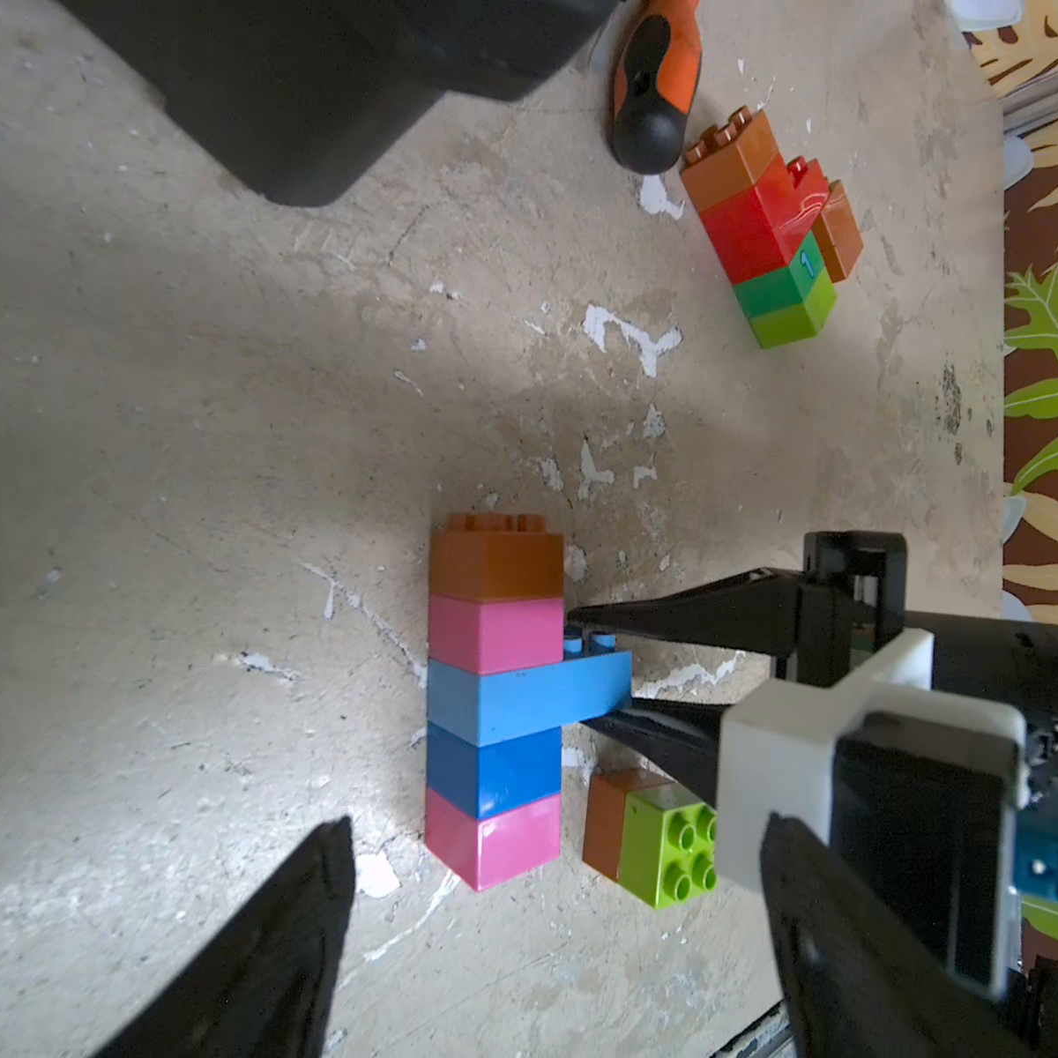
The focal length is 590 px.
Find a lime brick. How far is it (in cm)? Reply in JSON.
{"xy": [665, 849], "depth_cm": 21.2}
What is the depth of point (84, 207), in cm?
13.8
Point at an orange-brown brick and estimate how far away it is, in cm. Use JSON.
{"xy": [607, 817], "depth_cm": 23.2}
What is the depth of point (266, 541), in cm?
16.3
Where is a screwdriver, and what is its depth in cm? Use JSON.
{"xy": [651, 83], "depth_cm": 22.8}
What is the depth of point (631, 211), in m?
0.258
